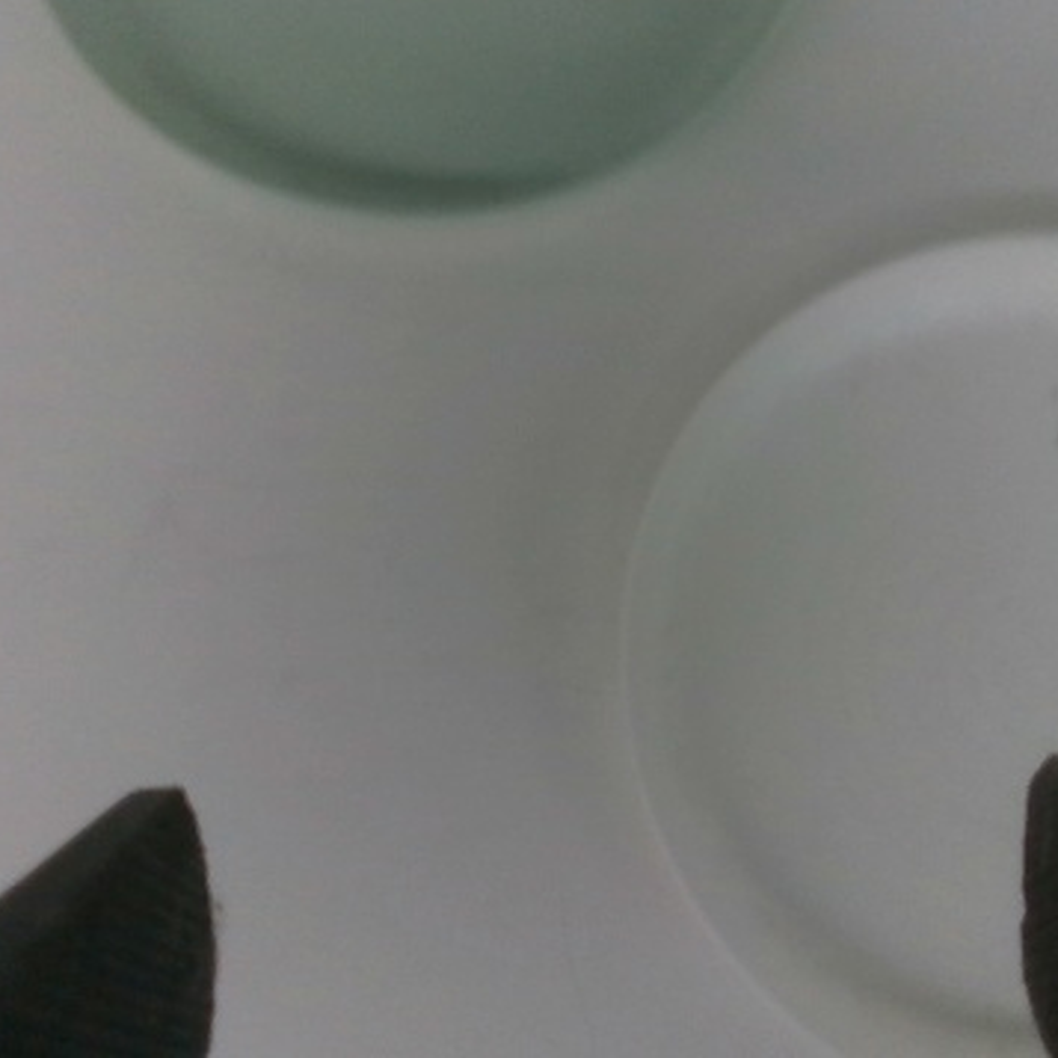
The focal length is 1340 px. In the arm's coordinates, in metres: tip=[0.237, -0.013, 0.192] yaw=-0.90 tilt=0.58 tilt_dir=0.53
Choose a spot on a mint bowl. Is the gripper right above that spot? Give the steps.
Mint bowl: pixel (413, 78)
Where the gripper would land: (541, 840)
Gap right in the image ≈ -0.026 m
Gap up in the image ≈ 0.179 m
Image right, in the arm's axes = (cos(yaw), sin(yaw)) = (cos(-0.90), sin(-0.90)) = (0.622, -0.783)
Image up, in the arm's axes = (-sin(yaw), cos(yaw)) = (0.783, 0.622)
Move = gap right × image right + gap up × image up = -0.026 × (0.622, -0.783) + 0.179 × (0.783, 0.622) = (0.124, 0.132) m
Goal = tip + move = (0.237, -0.013) + (0.124, 0.132) = (0.361, 0.119) m
Distance to move = √(0.124² + 0.132²) = 0.181 m
Lined up (within 0.02 m)? 0.181 ≥ 0.02, so no
